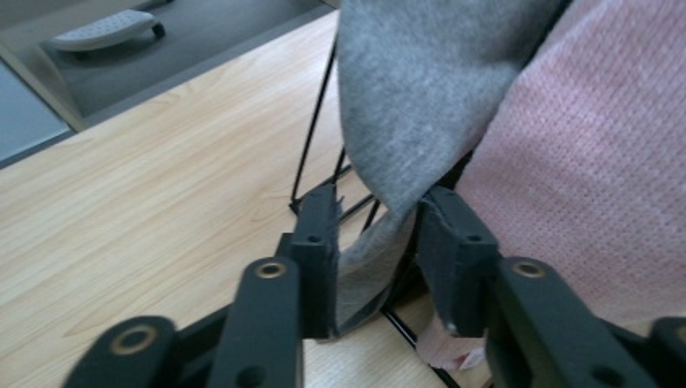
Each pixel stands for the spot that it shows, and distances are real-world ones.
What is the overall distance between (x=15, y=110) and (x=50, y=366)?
3.866 feet

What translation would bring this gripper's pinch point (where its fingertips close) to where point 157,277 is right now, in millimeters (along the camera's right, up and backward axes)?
(-127, -45, -108)

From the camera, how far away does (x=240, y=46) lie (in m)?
1.448

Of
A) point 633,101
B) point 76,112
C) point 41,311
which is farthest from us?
point 76,112

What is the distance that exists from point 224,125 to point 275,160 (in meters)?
0.067

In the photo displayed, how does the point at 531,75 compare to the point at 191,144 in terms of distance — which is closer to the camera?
the point at 531,75

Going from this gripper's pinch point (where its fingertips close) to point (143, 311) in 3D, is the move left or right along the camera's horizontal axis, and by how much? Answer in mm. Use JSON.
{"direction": "left", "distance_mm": 130}

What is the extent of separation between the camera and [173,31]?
1.553 metres

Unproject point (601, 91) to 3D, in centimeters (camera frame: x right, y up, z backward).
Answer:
(5.6, 2.2, -7.5)

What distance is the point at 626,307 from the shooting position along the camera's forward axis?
87 millimetres

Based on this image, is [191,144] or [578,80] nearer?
[578,80]

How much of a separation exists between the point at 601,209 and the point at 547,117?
0.078ft

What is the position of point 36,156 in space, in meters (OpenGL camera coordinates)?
(-0.262, 0.033, -0.297)

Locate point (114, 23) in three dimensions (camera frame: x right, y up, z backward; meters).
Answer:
(-0.949, 0.706, -1.438)

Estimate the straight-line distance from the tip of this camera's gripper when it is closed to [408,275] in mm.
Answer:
105

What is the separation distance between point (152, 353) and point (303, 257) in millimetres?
33

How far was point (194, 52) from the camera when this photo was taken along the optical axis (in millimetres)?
1441

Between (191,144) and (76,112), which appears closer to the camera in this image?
(191,144)

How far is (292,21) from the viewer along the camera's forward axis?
1.525 meters

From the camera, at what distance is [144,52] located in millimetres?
1473

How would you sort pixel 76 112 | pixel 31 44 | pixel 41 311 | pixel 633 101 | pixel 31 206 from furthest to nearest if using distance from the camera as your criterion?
pixel 76 112, pixel 31 44, pixel 31 206, pixel 41 311, pixel 633 101

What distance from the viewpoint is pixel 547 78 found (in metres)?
0.081

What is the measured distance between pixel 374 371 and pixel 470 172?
5.16 inches

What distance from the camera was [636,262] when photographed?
7.5cm

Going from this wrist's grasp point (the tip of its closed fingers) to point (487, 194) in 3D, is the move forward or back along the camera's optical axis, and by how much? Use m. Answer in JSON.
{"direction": "back", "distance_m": 0.029}

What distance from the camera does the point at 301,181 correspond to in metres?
0.257
